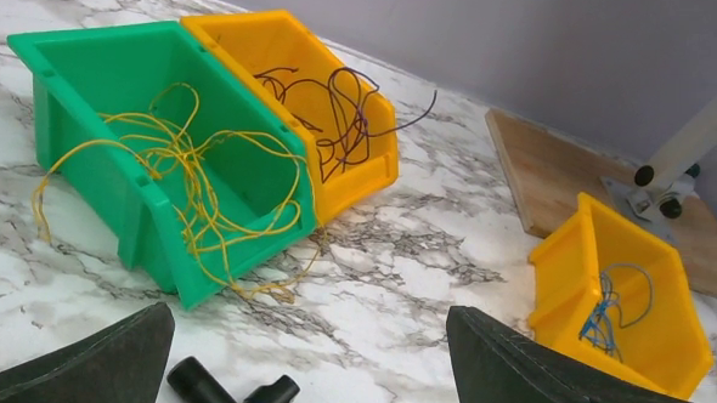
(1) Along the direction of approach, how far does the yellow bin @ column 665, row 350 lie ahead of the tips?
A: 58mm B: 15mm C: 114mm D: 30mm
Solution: C: 114mm
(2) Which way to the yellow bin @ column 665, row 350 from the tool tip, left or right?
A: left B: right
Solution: B: right
